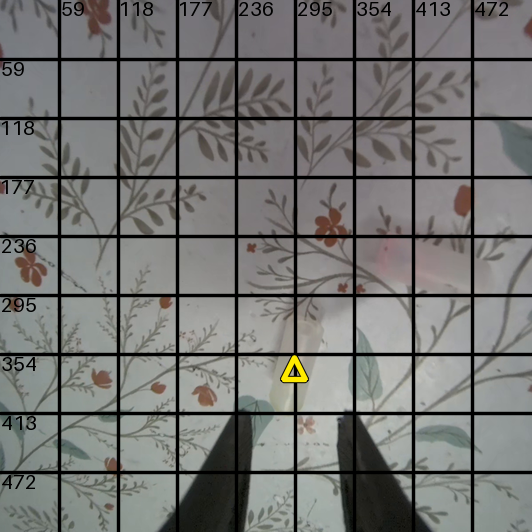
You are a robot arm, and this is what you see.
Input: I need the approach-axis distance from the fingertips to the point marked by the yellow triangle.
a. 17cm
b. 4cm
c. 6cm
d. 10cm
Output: b. 4cm
